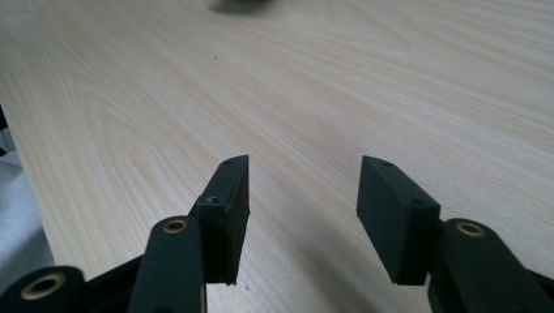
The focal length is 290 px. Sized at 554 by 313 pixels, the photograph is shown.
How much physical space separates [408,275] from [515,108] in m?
0.12

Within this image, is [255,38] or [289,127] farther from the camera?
[255,38]

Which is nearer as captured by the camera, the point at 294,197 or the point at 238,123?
the point at 294,197

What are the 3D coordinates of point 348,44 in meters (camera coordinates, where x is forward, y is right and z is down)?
(0.189, 0.048, -0.074)

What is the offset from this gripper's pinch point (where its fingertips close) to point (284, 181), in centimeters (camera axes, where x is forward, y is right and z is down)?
(3.7, -0.5, 0.7)

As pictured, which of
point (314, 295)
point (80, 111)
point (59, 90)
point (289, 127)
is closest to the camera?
point (314, 295)

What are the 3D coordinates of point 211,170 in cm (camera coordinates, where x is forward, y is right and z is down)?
(16.5, -3.8, 0.8)

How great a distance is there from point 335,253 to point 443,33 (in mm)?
149

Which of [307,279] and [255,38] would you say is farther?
[255,38]

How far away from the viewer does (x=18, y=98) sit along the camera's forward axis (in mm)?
266

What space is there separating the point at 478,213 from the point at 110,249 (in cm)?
18.2

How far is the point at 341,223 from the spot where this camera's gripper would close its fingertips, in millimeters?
37

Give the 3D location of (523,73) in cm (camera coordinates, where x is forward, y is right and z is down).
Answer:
(14.5, 12.7, -4.3)

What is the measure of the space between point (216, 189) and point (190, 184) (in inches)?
3.65

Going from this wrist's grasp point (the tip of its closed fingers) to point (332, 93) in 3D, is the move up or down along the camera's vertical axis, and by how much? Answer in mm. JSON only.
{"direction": "up", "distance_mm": 45}

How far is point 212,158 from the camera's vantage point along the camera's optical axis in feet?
0.56

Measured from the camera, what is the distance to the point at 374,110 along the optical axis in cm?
15.8

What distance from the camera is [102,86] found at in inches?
9.43

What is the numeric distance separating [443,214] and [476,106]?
6.2 cm

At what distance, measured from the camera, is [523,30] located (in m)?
0.16

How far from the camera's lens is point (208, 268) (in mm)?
74

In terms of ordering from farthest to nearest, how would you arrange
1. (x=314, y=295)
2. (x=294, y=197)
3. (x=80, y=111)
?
(x=80, y=111) → (x=294, y=197) → (x=314, y=295)

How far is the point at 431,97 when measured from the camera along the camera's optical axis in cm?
15.2

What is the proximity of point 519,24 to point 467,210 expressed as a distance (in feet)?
0.40

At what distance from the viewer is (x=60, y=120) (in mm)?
230

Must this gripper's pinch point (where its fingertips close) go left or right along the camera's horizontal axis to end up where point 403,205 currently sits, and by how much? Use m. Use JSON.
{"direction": "right", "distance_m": 0.022}

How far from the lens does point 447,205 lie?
0.12m
